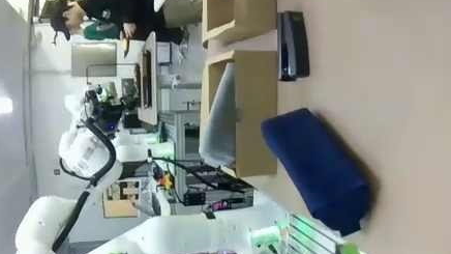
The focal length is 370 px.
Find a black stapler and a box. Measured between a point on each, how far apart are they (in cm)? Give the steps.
Black stapler: at (292, 37), depth: about 56.9 cm
Box: at (256, 68), depth: about 67.1 cm
Difference in the image plane: about 5.6 cm
Depth difference = 67.1 - 56.9 = 10.2 cm
Distance = sqrt(difference in the image plane^2 + depth difference^2) = sqrt(5.6^2 + 10.2^2) = 11.6 cm
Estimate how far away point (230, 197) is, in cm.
272.3
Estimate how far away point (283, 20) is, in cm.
58.5
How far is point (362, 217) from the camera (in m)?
0.447
